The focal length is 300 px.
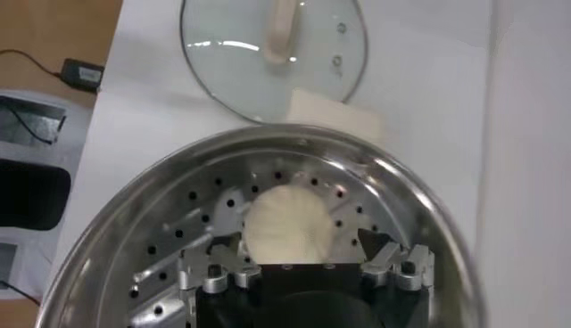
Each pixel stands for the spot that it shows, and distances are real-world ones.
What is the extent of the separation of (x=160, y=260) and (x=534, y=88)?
2.098 feet

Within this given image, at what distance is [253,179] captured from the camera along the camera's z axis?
0.27 m

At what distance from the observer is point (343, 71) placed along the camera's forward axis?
1.504ft

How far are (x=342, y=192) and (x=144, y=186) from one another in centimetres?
17.0

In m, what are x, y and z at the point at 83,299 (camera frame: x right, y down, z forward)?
(-0.138, 0.088, 0.197)

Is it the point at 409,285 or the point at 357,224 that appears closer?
the point at 409,285

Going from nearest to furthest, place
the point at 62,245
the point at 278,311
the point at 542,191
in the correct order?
the point at 278,311 → the point at 62,245 → the point at 542,191

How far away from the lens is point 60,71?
1.01 meters

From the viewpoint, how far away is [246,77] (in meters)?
0.43

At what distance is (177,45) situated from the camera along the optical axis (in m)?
0.42

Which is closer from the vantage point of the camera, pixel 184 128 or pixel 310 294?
pixel 310 294

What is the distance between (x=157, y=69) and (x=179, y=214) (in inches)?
10.23

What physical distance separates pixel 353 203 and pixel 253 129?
129mm

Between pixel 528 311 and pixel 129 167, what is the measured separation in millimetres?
634

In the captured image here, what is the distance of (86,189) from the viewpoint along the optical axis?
37.8cm

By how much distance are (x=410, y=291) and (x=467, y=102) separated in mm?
460

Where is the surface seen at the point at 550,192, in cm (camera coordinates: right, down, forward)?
(44.5, 3.8, 49.2)

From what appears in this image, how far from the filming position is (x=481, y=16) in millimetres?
521

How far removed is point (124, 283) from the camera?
0.23m

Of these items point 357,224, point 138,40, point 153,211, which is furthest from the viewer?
point 138,40

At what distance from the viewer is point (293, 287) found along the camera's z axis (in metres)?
0.14

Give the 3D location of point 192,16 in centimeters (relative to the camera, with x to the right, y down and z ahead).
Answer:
(-14.0, -22.5, 42.8)

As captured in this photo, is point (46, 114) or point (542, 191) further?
point (46, 114)
